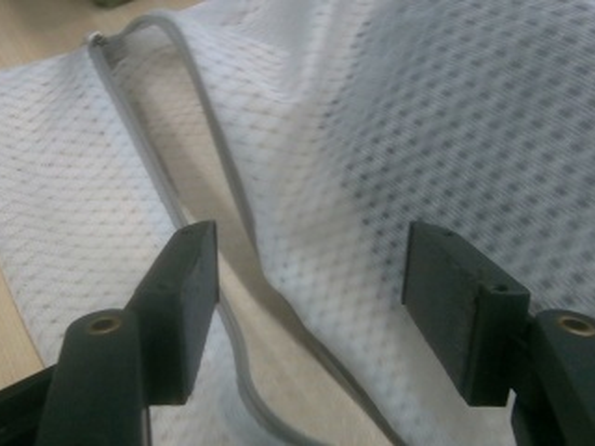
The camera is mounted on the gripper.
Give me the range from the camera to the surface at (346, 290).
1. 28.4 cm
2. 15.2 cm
2. 15.2 cm
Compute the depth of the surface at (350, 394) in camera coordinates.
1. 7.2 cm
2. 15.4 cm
2. 15.4 cm
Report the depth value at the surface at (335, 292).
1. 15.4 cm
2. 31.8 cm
1. 15.4 cm
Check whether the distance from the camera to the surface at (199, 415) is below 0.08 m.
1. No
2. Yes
1. No
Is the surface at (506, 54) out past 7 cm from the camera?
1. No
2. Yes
2. Yes
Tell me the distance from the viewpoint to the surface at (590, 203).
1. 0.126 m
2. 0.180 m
1. 0.126 m
